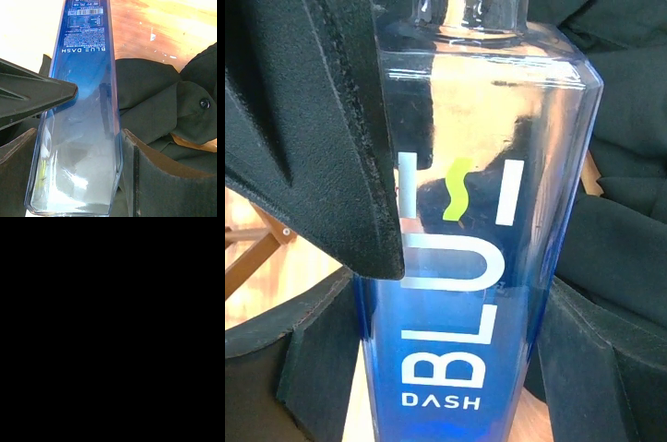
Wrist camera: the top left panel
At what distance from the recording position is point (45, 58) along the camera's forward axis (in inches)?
16.92

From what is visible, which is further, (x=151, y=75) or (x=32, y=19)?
(x=32, y=19)

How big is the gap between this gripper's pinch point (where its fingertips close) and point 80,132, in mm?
15

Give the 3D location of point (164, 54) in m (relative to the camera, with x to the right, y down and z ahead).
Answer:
(0.075, -0.073, 0.272)

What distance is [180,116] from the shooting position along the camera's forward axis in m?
0.24

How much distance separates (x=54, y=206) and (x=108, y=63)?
0.12m

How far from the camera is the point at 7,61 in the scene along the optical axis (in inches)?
5.85

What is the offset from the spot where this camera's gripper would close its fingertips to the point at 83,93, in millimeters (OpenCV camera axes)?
(3, -30, 3)

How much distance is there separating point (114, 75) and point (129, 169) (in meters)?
0.08

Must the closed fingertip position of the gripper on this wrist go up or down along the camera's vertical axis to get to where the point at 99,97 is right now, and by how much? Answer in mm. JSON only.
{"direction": "up", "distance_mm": 27}

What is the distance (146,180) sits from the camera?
81 mm

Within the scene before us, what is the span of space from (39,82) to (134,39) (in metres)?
0.19

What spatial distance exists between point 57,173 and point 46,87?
0.210 feet

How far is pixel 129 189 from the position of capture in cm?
11.1

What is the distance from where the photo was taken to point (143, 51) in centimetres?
29.0

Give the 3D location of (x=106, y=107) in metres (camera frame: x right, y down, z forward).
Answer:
(-0.002, -0.001, 0.145)

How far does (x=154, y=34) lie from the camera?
27.5cm

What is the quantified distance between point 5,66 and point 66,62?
0.05m

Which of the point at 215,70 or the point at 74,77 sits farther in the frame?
the point at 215,70

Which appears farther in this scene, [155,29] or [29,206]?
[155,29]

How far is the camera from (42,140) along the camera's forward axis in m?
0.13

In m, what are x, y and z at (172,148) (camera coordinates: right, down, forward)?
(0.080, 0.051, 0.257)

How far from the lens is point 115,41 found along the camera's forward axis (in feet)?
1.03

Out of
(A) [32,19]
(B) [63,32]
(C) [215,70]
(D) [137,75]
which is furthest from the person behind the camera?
(A) [32,19]

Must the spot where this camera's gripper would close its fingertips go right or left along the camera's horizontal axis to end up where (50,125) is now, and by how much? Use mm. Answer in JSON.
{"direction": "left", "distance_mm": 18}

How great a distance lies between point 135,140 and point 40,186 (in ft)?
0.21

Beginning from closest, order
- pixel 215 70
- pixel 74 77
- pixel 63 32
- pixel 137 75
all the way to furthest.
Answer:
pixel 74 77, pixel 63 32, pixel 215 70, pixel 137 75
